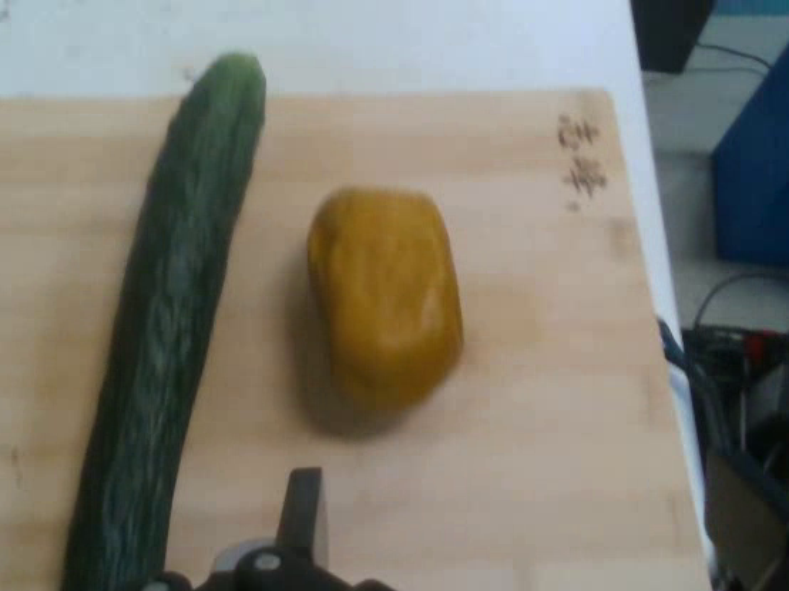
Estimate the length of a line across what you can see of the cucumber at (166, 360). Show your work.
Physical size ≈ 3.6 cm
Edge pixels: (110, 348), (203, 369)
Apparent size = √((203 - 110)² + (369 - 348)²) = 95 px
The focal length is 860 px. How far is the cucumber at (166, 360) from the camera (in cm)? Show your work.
Depth = focal length · physical size / apparent size = 860 · 3.6 / 95 = 32.6 cm
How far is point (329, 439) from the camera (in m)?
0.349
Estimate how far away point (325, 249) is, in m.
0.328
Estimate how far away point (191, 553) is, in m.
0.328
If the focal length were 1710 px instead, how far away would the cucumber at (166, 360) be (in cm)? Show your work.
Depth = focal length · physical size / apparent size = 1710 · 3.6 / 95 = 64.8 cm
